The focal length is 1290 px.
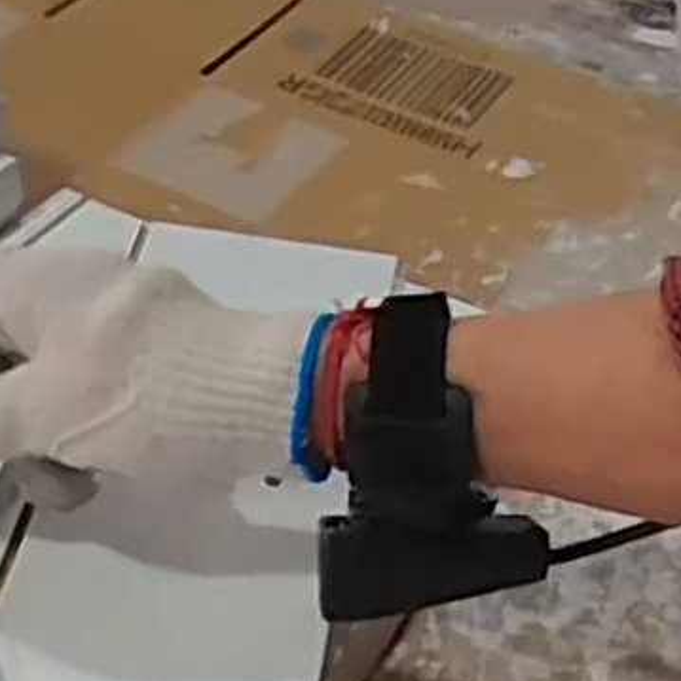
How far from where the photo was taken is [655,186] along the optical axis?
65.3cm

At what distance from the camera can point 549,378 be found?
348 mm

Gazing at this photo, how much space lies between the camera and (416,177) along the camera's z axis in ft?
2.17

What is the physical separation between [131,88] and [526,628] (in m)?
0.39

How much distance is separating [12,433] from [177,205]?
0.27 meters

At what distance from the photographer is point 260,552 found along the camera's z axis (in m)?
0.43

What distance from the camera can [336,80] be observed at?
28.21 inches

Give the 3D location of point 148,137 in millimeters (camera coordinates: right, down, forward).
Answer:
(-100, -107, 679)

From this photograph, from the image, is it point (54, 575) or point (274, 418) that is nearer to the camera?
point (274, 418)

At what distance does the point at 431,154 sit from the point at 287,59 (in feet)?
0.37

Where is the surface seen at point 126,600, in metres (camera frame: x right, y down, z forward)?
(-0.067, 0.082, 0.415)

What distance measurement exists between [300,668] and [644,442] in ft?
0.44

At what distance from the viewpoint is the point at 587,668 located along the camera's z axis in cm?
45.6

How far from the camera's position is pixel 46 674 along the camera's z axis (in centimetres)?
39.3

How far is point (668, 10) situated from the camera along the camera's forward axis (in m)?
0.79

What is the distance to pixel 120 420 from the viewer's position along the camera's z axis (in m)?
0.36

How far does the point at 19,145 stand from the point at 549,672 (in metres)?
0.40

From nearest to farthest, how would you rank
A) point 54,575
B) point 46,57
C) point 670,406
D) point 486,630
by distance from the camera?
point 670,406 < point 54,575 < point 486,630 < point 46,57

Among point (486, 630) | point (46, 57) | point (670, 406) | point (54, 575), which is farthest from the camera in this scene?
point (46, 57)

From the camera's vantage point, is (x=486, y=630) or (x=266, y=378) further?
(x=486, y=630)

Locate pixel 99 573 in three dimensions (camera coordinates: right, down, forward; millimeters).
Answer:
(-77, 74, 420)

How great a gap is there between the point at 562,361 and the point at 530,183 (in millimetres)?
327

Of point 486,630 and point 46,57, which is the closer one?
point 486,630
